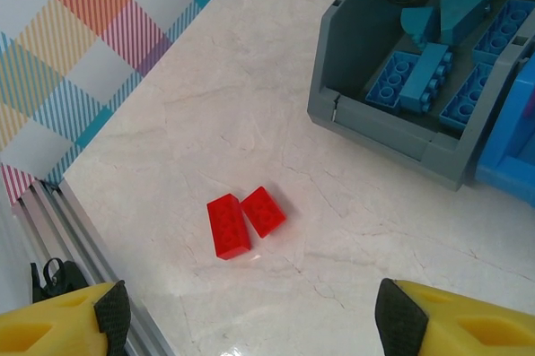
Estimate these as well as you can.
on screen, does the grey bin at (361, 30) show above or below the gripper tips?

above

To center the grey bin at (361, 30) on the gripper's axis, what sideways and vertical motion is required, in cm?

10.6 to the right, then 4.1 up

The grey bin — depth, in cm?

33.3

